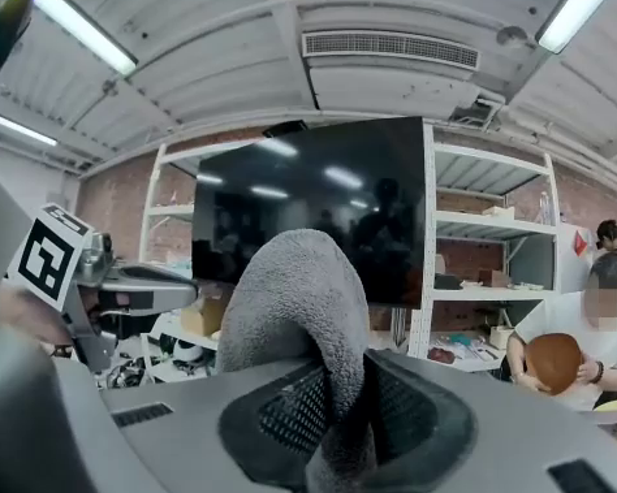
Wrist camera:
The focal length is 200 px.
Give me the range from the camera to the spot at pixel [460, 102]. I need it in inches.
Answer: 46.0 in.
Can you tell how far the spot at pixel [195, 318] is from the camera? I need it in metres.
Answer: 1.258 m.
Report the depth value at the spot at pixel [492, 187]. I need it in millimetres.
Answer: 1222 mm.
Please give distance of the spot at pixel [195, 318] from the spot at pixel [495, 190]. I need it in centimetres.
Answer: 264.1 cm.
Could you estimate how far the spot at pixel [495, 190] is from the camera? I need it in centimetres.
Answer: 125.8 cm.
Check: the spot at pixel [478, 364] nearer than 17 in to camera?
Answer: No.
